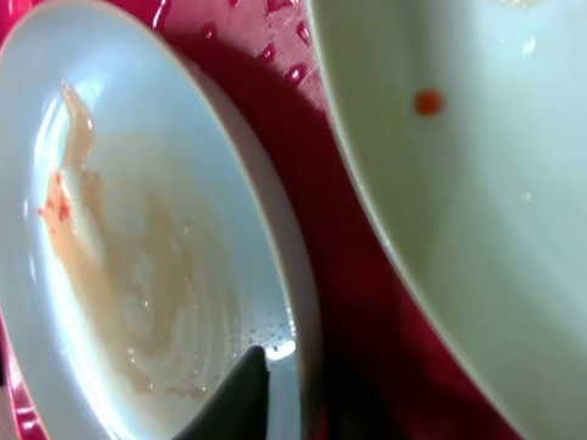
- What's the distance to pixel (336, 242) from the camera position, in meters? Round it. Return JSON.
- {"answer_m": 0.09}
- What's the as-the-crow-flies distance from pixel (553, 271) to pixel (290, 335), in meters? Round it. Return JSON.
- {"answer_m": 0.06}
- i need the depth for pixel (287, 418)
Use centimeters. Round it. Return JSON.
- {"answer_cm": 9}
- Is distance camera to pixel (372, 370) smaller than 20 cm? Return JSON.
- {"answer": true}
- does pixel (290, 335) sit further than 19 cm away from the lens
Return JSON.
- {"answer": false}
